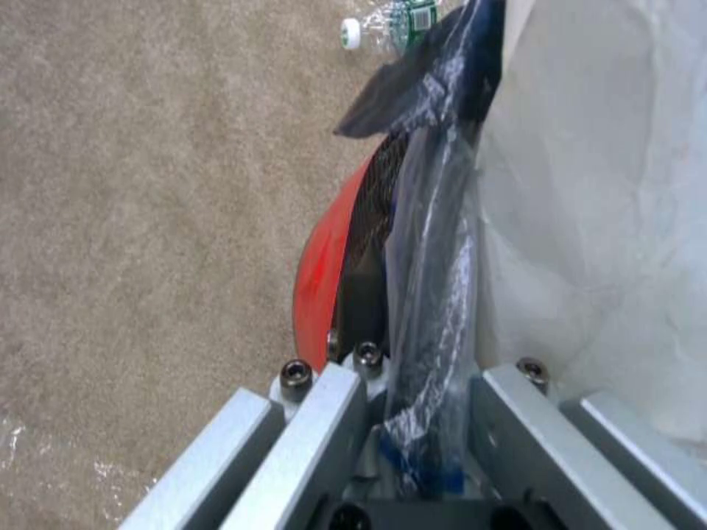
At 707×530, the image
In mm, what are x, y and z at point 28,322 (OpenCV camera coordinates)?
(-317, 44, 352)

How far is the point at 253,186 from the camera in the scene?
1.516 feet

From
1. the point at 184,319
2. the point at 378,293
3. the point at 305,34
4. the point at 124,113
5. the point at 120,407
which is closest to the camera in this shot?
the point at 378,293

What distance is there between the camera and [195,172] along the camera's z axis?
44.5 centimetres

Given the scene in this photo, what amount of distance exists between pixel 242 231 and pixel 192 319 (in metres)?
0.10

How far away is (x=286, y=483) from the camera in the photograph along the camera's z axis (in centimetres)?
6.6

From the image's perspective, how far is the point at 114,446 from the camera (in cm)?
34.3

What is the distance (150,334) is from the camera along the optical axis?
1.243 feet

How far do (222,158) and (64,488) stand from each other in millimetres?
304

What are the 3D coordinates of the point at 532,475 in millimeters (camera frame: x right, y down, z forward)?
(39, 35, 77)

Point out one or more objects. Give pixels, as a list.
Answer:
- crumpled plastic bag [431, 294]

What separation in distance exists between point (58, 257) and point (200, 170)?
162mm

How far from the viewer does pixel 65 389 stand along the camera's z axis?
345mm

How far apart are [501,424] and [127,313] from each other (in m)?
0.40

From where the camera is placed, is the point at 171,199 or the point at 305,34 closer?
the point at 171,199

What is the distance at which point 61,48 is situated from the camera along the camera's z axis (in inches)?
17.77

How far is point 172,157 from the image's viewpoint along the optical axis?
0.44 m

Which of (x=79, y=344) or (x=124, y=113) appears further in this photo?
(x=124, y=113)
